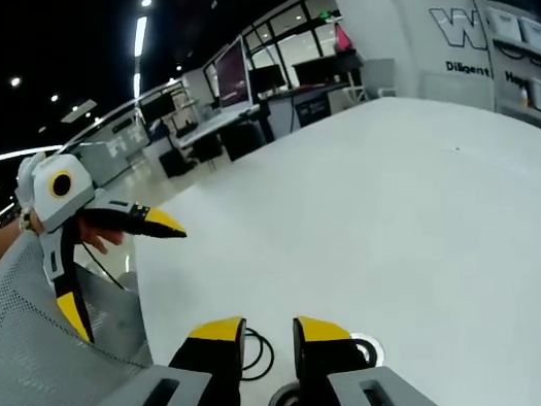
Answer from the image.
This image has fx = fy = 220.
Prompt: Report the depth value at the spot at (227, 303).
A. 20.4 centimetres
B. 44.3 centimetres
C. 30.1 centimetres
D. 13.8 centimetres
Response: A.

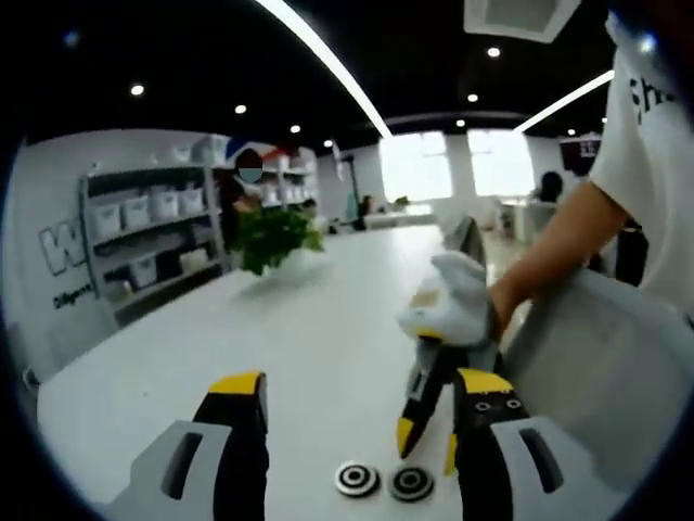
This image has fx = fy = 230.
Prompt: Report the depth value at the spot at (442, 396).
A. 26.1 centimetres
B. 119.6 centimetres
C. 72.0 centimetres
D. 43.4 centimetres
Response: A.

